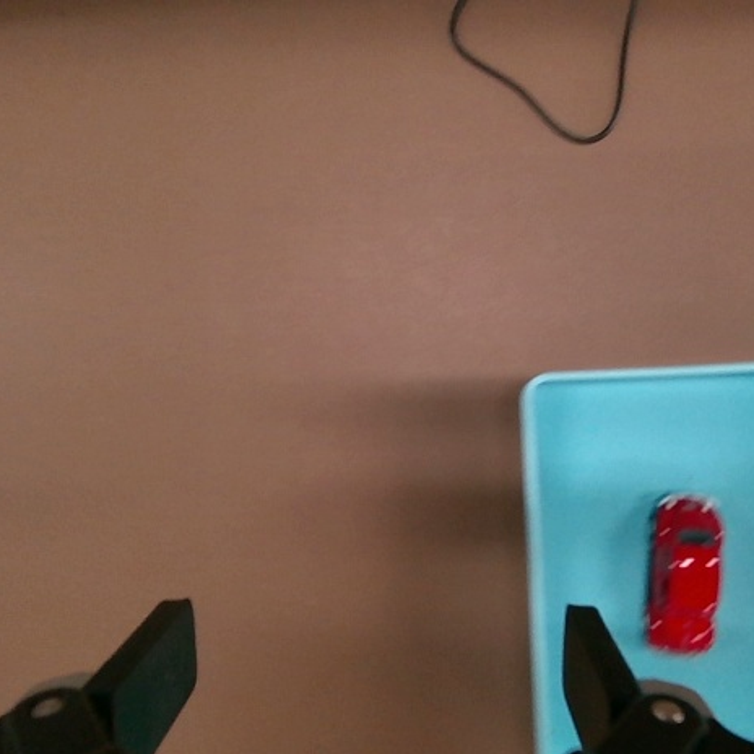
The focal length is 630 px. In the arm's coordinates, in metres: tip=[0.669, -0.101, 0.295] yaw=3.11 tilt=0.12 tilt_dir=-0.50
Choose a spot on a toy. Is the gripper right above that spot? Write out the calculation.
Toy: at (686, 572)
Going straight down, the gripper lands at: (453, 450)
Gap right in the image ~ 0.153 m
Gap up in the image ~ -0.073 m
Image right, in the arm's axes = (cos(yaw), sin(yaw)) = (cos(3.11), sin(3.11)) = (-1.000, 0.032)
Image up, in the arm's axes = (-sin(yaw), cos(yaw)) = (-0.032, -1.000)
Move = gap right * image right + gap up * image up = 0.153 * (-1.000, 0.032) + (-0.073) * (-0.032, -1.000) = (-0.151, 0.078) m
Target = tip + move = (0.669, -0.101) + (-0.151, 0.078) = (0.518, -0.023) m
Distance to move = sqrt((-0.151)**2 + 0.078**2) = 0.170 m
Lined up (within 0.02 m)? 0.170 >= 0.02, so no
